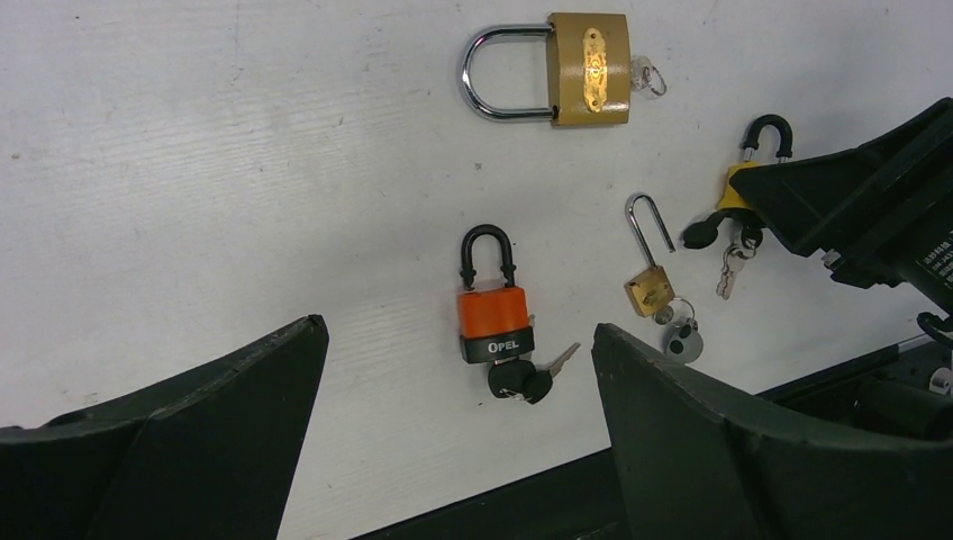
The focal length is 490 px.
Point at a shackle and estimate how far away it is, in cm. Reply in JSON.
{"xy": [484, 230], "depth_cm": 30.8}
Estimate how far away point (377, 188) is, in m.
0.290
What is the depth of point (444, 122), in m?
0.295
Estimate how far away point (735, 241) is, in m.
0.367
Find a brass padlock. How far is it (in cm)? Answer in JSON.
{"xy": [587, 36], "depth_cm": 29.3}
